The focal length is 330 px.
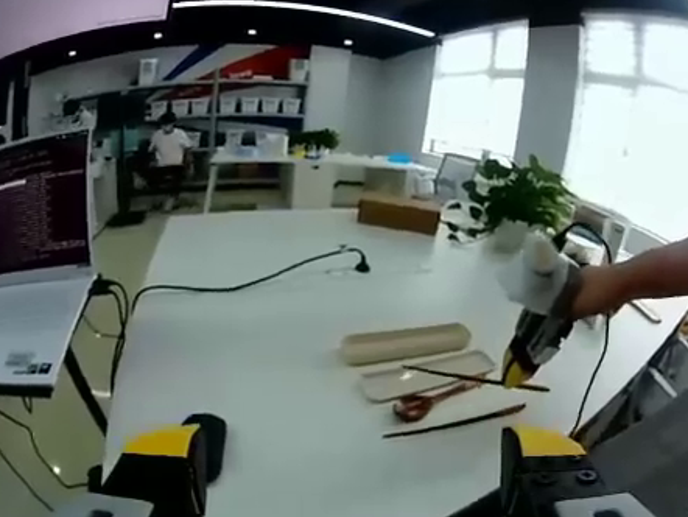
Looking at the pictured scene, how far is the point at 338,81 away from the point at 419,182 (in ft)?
11.960

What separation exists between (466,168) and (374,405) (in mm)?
3178

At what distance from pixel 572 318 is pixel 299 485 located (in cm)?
35.5

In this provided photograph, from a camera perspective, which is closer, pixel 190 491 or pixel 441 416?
pixel 190 491

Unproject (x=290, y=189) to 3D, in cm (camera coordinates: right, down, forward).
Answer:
(-59.8, -76.6, 356.4)

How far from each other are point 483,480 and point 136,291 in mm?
2706

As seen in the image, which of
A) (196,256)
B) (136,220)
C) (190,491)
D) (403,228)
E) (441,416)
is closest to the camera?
(190,491)

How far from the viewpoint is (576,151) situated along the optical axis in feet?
7.950

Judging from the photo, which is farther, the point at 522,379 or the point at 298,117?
the point at 298,117

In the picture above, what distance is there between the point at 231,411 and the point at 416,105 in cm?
548.7

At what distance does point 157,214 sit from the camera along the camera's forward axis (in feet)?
13.787

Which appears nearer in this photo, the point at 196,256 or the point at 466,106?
the point at 196,256

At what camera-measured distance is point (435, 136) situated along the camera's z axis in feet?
15.179

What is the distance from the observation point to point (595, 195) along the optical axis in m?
2.281

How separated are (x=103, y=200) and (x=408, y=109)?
16.197ft

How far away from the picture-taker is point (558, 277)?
27.9 centimetres

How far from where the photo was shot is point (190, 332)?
0.534 metres

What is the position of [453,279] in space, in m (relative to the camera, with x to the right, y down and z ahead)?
(0.290, 0.054, 0.841)

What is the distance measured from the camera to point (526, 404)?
1.382 feet

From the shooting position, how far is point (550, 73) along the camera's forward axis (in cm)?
245.9

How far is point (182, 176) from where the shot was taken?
4.764m

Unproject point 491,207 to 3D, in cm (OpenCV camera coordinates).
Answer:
(52.7, -19.0, 110.0)

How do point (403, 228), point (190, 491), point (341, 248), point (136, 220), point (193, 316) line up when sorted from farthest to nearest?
point (136, 220), point (403, 228), point (341, 248), point (193, 316), point (190, 491)
